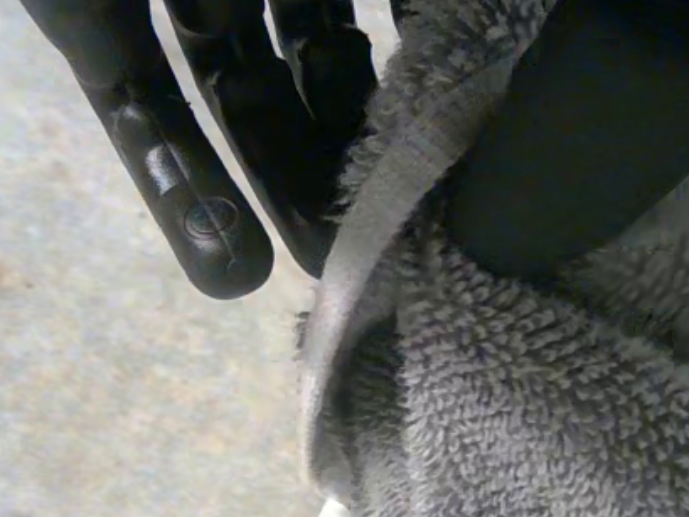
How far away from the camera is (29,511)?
0.663m

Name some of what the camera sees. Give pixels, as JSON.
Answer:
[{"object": "flat woven hem", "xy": [371, 250]}]

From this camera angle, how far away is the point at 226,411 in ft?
2.338

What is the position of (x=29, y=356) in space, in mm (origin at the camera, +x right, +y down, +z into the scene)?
(-302, 95, 662)

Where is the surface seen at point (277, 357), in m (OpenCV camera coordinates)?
(-0.072, 0.109, 0.726)

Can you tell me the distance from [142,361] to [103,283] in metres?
0.087

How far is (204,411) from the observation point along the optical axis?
2.318 ft

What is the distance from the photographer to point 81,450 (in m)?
0.675

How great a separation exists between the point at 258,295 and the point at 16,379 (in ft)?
0.801

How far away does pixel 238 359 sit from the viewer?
0.715m

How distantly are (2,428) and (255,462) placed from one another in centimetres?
24.6

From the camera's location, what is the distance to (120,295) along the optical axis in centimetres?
68.3

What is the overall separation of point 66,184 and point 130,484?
307mm

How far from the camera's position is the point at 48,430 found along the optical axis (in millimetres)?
666

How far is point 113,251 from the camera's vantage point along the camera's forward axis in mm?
681
